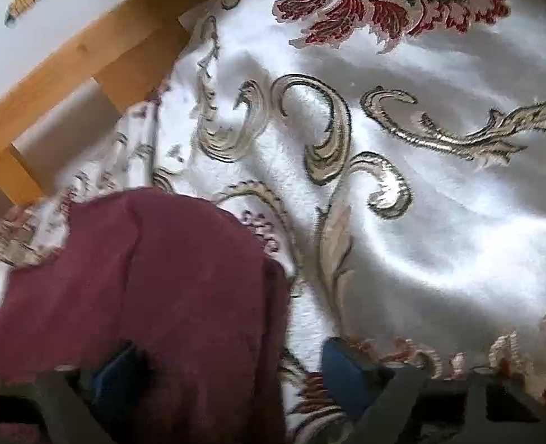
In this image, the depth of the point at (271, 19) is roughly 25 cm.
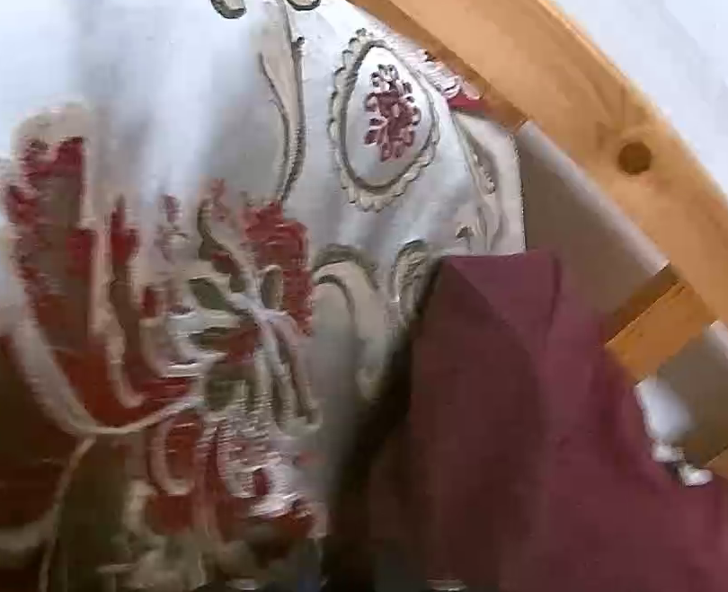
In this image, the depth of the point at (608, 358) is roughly 39 cm.
